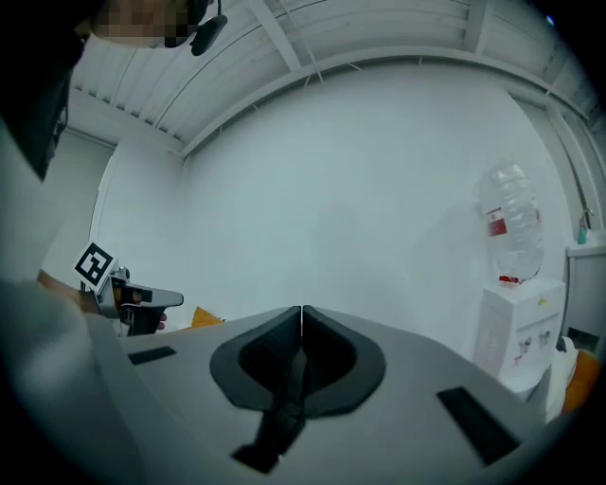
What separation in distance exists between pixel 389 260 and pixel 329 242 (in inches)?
12.70

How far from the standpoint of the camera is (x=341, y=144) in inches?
31.79

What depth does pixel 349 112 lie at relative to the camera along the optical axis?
80.8 cm

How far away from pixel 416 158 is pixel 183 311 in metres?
2.479

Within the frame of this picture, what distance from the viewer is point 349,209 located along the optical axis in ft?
2.448

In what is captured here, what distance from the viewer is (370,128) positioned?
741 mm

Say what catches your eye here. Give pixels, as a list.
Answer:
- dark strap (279,417)

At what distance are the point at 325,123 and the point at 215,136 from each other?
156.0cm

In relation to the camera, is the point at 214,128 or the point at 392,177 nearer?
the point at 392,177

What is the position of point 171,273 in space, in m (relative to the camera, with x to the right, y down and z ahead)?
(-1.590, 0.405, 1.347)

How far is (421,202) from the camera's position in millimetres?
599

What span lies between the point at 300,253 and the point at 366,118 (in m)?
1.001

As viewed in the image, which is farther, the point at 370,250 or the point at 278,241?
the point at 278,241

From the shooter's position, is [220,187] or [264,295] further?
[220,187]

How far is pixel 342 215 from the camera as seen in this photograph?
0.758m

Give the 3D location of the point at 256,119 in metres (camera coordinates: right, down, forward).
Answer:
(-0.498, -1.247, 1.199)

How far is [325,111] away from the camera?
88.8cm

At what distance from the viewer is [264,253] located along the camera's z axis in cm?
92.1
